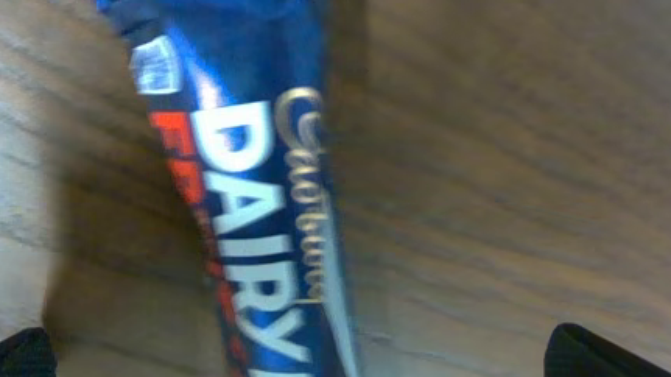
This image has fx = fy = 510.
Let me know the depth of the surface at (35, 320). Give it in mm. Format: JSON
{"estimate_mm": 92}

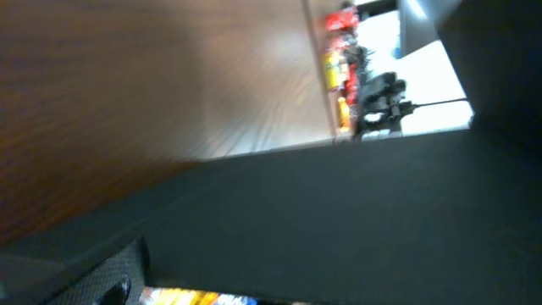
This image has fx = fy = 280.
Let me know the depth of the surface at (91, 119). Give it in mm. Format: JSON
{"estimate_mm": 203}

